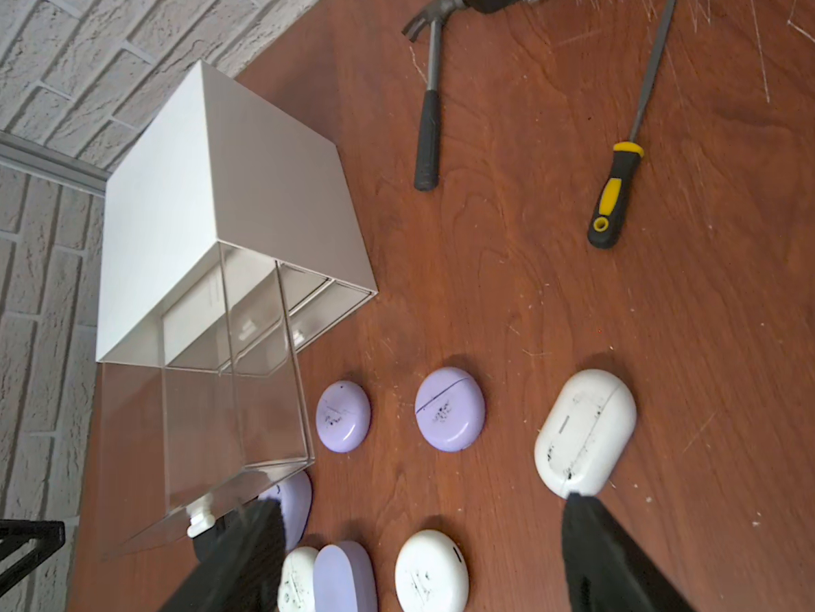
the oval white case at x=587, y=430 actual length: 66 millimeters.
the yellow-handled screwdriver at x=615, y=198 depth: 274 millimeters.
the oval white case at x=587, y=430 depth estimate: 241 millimeters.
